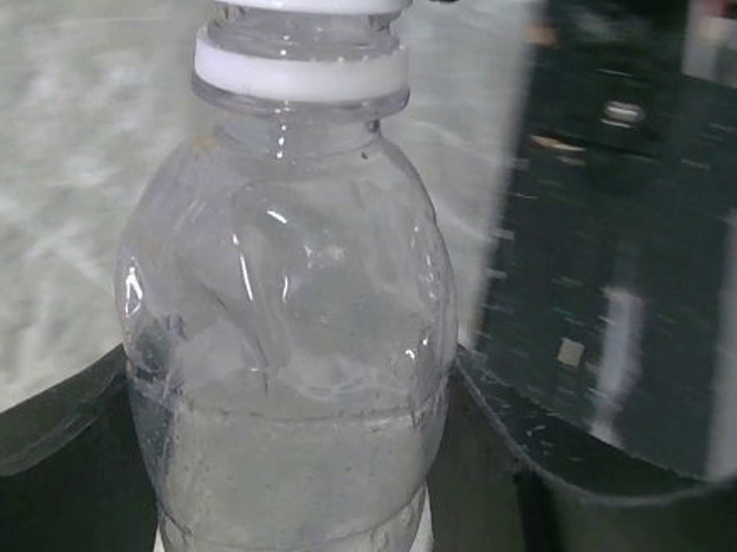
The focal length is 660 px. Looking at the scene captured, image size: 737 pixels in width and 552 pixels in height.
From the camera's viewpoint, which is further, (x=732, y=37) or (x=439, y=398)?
(x=732, y=37)

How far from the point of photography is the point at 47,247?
0.320 meters

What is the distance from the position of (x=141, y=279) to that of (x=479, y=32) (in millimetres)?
304

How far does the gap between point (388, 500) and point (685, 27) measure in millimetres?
342

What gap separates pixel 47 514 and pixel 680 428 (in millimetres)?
303

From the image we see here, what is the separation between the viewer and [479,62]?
351 mm

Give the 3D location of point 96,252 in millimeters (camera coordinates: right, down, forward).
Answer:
(-136, -12, 321)

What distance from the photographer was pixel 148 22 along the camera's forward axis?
348 millimetres

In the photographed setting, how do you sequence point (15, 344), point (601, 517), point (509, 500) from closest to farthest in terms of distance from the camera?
1. point (601, 517)
2. point (509, 500)
3. point (15, 344)

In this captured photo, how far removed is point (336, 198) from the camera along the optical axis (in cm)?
9.0

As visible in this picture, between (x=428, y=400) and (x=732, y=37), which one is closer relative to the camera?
(x=428, y=400)

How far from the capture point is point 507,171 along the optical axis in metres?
0.339

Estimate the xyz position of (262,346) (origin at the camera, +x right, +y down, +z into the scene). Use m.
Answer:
(-0.015, 0.010, 0.090)

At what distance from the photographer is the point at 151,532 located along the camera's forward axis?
0.393 ft

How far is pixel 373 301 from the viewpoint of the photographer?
0.302 ft

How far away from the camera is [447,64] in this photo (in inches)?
13.79

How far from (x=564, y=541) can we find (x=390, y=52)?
6.1cm
